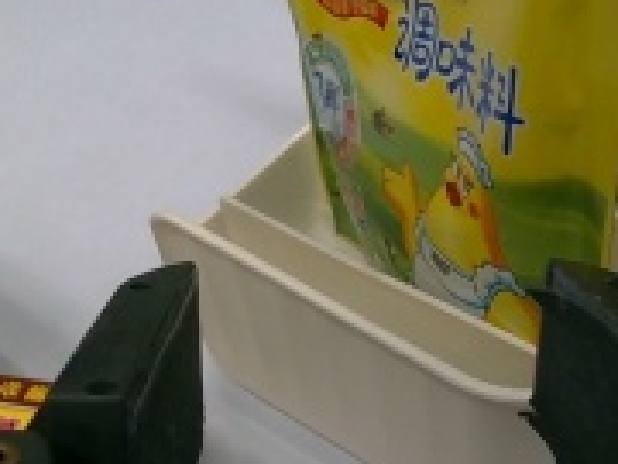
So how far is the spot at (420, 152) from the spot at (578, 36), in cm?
6.8 centimeters
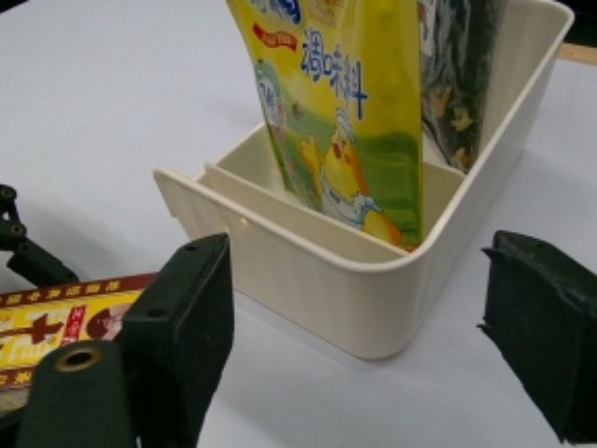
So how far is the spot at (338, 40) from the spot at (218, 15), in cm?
44.3 centimeters
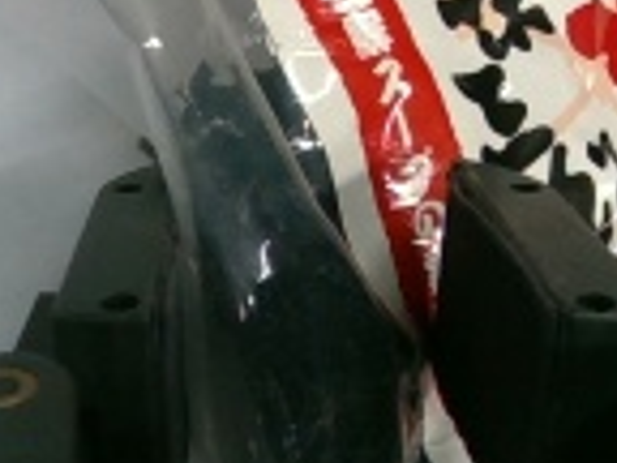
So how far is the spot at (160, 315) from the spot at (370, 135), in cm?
3.5 centimeters
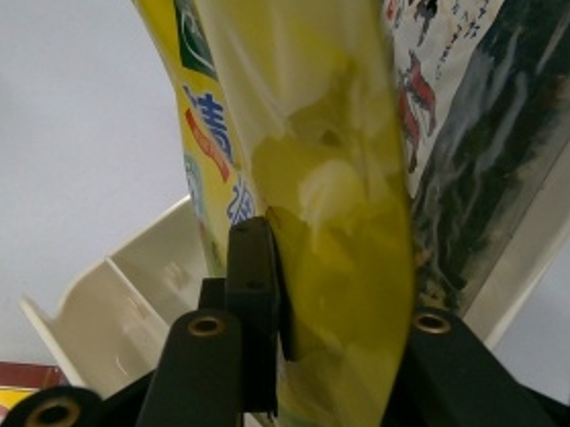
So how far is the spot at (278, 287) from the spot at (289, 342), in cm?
1.0 centimeters
